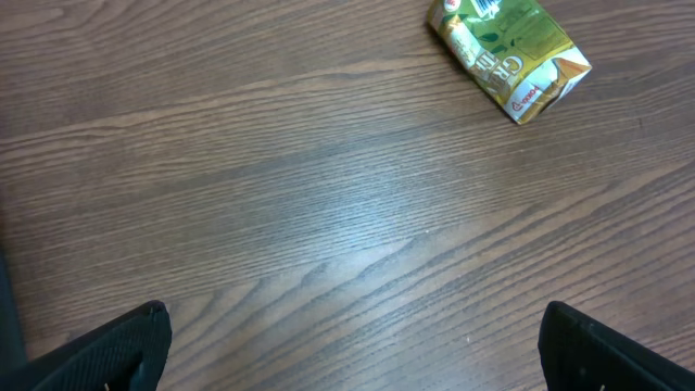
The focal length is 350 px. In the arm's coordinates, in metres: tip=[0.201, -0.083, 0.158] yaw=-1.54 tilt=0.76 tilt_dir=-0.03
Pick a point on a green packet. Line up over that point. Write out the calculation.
Green packet: pixel (517, 53)
Where the gripper would land: (332, 312)
Gap right in the image ≈ 0.140 m
Gap up in the image ≈ 0.196 m
Image right, in the arm's axes = (cos(yaw), sin(yaw)) = (cos(-1.54), sin(-1.54)) = (0.031, -1.000)
Image up, in the arm's axes = (-sin(yaw), cos(yaw)) = (1.000, 0.031)
Move = gap right × image right + gap up × image up = 0.140 × (0.031, -1.000) + 0.196 × (1.000, 0.031) = (0.200, -0.134) m
New position = tip + move = (0.201, -0.083) + (0.200, -0.134) = (0.401, -0.217) m
Distance to move = √(0.200² + (-0.134)²) = 0.241 m
Lined up already (within 0.02 m)? 0.241 ≥ 0.02, so no
